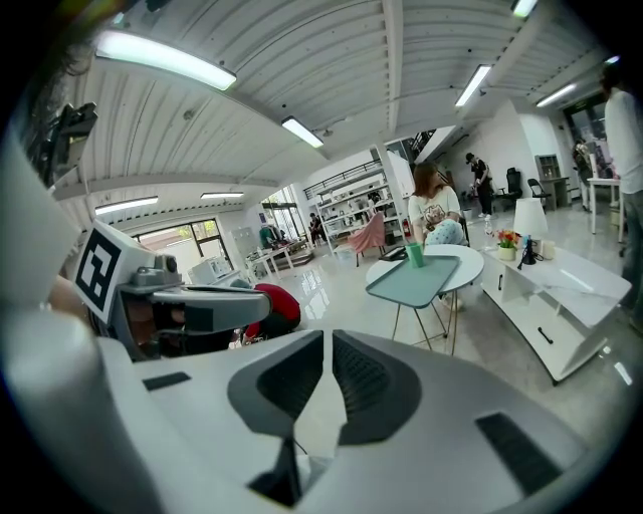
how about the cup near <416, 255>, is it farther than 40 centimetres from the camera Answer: Yes.
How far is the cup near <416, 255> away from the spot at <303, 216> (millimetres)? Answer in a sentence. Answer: The vector from the cup near <416, 255> to the spot at <303, 216> has a length of 5074 millimetres.
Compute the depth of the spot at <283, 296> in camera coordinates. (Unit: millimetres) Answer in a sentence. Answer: Along the camera's viewing axis, the spot at <283, 296> is 1517 millimetres out.
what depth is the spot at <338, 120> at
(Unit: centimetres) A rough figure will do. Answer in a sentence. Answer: The camera sees the spot at <338, 120> at a depth of 224 centimetres.
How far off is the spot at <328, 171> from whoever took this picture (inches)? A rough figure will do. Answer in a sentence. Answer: The z-distance from the camera to the spot at <328, 171> is 195 inches.
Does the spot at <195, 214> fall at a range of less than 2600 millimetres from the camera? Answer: No.
